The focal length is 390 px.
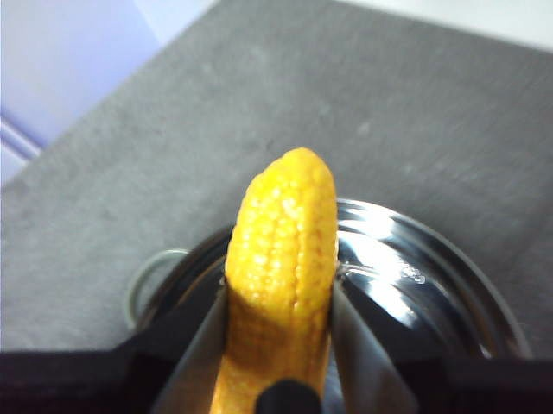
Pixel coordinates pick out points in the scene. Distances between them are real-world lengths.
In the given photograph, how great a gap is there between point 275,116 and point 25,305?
1.297ft

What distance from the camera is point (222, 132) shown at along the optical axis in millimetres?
537

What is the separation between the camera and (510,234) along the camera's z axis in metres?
0.361

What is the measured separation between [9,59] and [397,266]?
3.730 feet

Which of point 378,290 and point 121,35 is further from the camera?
point 121,35

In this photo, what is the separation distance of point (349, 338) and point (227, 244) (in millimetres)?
175

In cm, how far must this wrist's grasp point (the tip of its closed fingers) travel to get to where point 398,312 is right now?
15.6

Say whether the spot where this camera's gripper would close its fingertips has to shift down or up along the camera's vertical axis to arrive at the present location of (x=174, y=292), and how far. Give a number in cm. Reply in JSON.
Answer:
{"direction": "down", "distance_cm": 3.0}

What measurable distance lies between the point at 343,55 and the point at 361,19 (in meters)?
0.076

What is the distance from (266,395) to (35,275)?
527 mm

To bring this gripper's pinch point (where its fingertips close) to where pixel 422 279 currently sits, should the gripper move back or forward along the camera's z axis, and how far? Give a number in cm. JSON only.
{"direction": "forward", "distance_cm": 12.2}

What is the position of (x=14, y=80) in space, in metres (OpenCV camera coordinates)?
(-0.695, -0.324, 1.005)

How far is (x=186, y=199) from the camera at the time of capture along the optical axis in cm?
49.4

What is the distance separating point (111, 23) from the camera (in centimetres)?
115.9

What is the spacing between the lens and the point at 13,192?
60.2 cm

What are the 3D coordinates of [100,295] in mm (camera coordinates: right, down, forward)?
(-214, 105, 458)

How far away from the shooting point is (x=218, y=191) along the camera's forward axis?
0.485 m

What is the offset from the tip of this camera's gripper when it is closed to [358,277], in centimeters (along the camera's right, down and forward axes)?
(5.1, 2.0, 14.8)

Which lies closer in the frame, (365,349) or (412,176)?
(365,349)

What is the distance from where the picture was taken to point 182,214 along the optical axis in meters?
0.483

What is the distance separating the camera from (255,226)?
112 mm

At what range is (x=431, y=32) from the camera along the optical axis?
518 mm

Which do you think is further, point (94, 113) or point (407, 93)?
point (94, 113)

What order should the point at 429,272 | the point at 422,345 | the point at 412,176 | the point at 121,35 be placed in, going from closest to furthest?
the point at 422,345 < the point at 429,272 < the point at 412,176 < the point at 121,35

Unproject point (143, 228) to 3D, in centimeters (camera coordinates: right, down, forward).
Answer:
(-17.5, 2.9, 48.9)

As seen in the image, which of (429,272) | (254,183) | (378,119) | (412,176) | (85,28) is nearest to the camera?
(254,183)

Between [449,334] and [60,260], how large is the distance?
1.544 ft
